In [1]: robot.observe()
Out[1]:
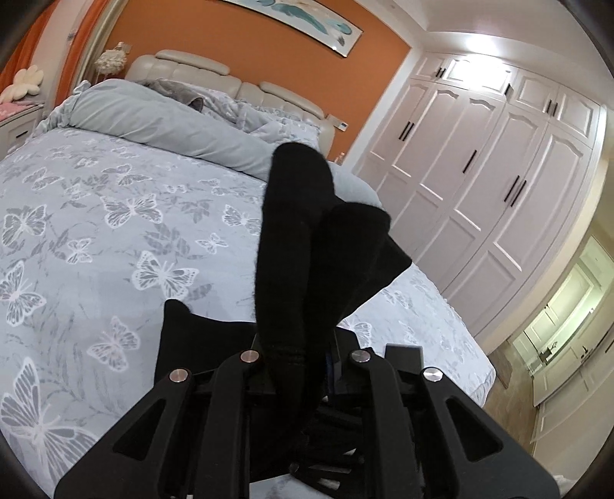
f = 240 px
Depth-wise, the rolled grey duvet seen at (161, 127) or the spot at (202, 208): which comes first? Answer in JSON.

{"estimate": "spot at (202, 208)"}

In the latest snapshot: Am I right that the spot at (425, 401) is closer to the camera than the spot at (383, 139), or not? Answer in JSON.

{"estimate": true}

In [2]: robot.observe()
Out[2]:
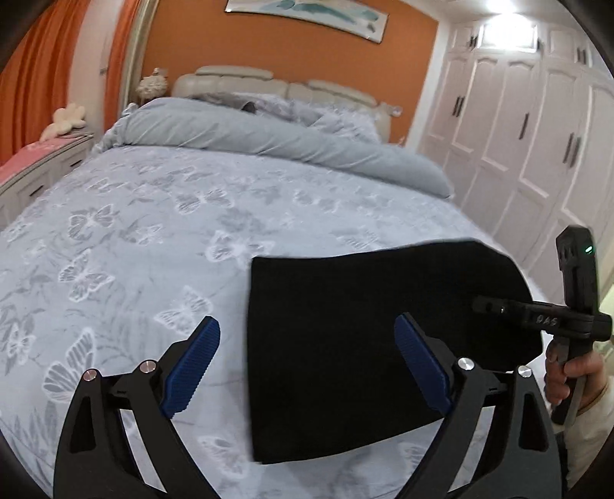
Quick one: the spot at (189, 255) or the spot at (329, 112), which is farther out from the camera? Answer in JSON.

{"estimate": "spot at (329, 112)"}

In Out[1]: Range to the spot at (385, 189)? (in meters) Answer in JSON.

{"estimate_m": 2.124}

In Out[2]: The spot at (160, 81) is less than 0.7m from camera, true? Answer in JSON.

{"estimate": false}

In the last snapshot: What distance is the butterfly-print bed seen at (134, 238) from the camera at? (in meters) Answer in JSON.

{"estimate_m": 0.341}

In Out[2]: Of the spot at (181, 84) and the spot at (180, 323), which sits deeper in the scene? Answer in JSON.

{"estimate": "spot at (181, 84)"}

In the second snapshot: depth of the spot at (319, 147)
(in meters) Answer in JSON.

{"estimate_m": 0.939}

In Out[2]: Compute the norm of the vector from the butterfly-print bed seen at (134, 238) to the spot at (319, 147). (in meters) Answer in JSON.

{"estimate_m": 0.813}

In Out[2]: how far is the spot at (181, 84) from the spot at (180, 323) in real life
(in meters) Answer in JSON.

{"estimate_m": 1.943}

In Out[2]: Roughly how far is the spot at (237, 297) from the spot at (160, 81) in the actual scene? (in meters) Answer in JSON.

{"estimate_m": 2.193}

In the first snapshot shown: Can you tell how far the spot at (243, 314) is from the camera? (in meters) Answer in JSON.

{"estimate_m": 0.366}

